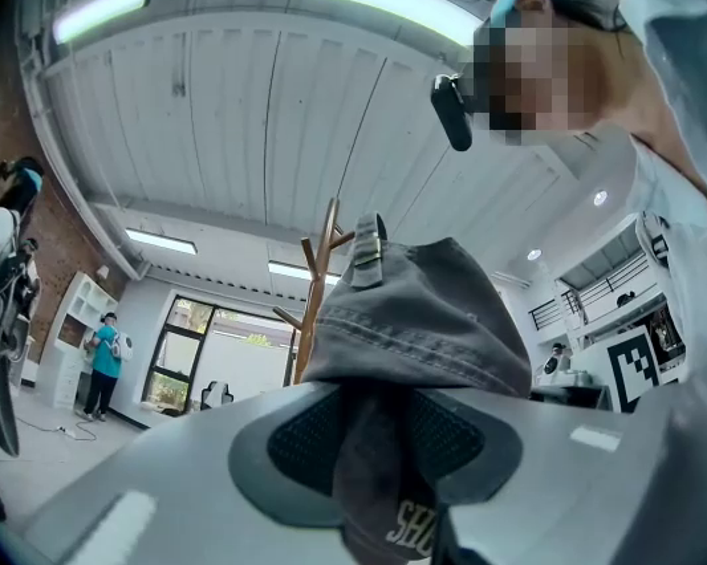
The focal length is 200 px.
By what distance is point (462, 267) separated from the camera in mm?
118

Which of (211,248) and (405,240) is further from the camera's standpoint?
(211,248)

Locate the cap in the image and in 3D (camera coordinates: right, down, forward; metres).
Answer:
(414,329), at (0.033, 0.026, 0.103)

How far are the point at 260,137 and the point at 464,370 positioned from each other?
198.6 cm

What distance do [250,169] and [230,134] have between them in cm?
36.3

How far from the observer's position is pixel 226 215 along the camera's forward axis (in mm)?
2125

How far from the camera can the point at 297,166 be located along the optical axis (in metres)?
1.614

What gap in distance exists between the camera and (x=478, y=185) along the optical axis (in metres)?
1.562

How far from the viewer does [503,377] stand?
0.087 m

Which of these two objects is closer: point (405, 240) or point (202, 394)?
point (405, 240)

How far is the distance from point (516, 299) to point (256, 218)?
26.238 ft

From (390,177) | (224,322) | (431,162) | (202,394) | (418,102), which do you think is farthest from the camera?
(224,322)

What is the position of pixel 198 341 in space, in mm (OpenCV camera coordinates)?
(-3000, 1136, 3315)

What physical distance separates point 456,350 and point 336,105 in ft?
5.630

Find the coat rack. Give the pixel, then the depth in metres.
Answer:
(317, 288), 0.421 metres

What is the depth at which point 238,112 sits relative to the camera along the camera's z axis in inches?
46.61

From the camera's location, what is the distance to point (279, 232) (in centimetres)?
223.4

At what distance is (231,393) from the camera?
3.064 metres

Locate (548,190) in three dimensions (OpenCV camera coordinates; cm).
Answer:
(196.8, -94.7, 139.1)
